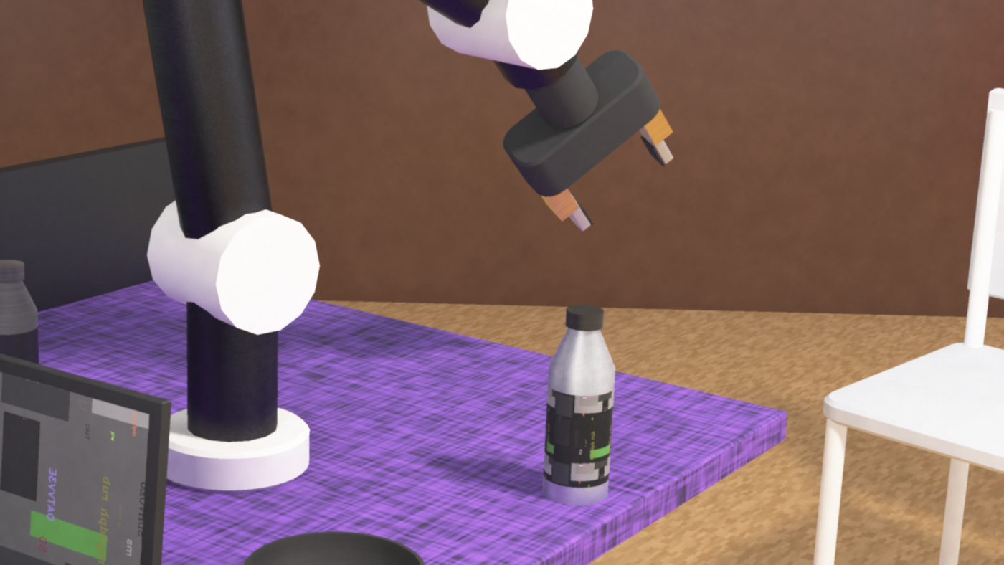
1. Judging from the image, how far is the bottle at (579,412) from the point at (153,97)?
3.08m.
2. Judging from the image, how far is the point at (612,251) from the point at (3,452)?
3.41m.
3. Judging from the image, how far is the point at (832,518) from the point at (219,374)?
1.27m.
